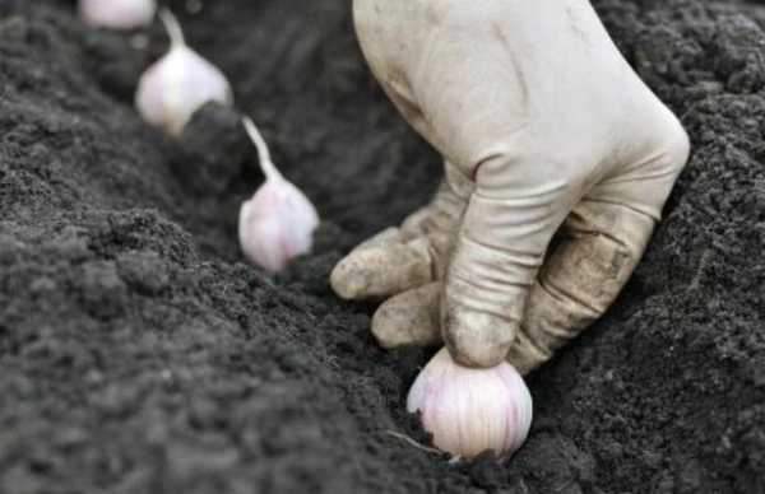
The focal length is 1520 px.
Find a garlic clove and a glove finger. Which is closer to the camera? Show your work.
Garlic clove: at (274, 217), depth ≈ 49.4 cm
Glove finger: at (500, 256), depth ≈ 42.3 cm
Compare the depths: 42.3 < 49.4
Answer: glove finger
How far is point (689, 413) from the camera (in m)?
0.422
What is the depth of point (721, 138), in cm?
45.4
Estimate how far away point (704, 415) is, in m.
0.417
